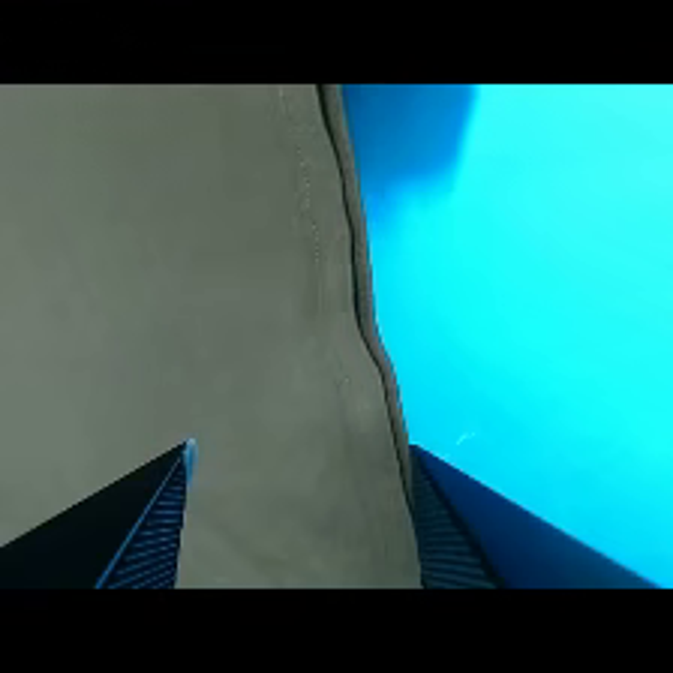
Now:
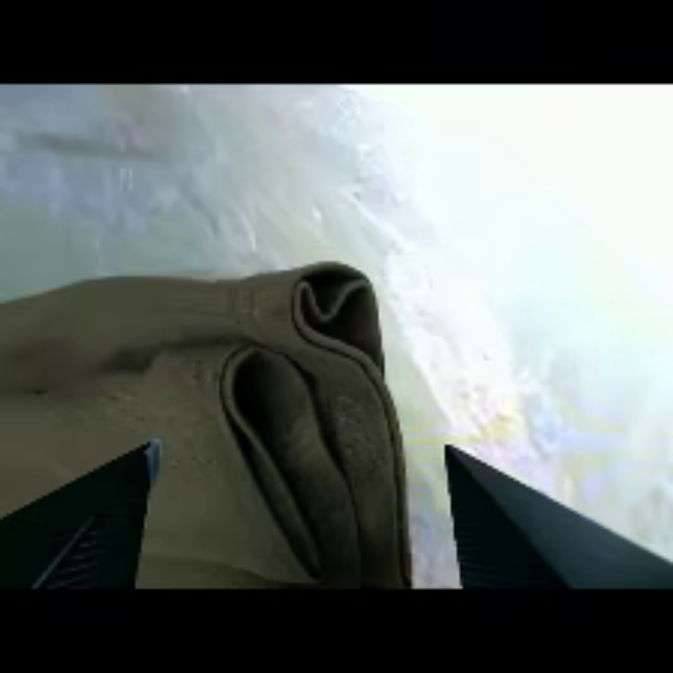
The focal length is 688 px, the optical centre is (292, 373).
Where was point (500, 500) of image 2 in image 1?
on the gripper
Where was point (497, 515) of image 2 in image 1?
on the gripper
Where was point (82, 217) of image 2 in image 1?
out of view
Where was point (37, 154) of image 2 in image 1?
out of view
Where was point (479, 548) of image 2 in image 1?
on the gripper
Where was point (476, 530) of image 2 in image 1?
on the gripper
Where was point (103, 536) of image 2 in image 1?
on the gripper
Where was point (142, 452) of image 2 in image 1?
on the gripper
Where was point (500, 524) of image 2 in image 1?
on the gripper
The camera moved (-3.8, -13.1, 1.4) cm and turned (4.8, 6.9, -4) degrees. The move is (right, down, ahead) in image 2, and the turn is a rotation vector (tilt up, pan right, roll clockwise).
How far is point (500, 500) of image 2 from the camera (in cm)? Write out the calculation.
Same point in image 1: it moves with the camera, so can't triangulate
Depth ≈ 16.6 cm
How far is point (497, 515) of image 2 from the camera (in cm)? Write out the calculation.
Same point in image 1: it moves with the camera, so can't triangulate
Depth ≈ 16.0 cm
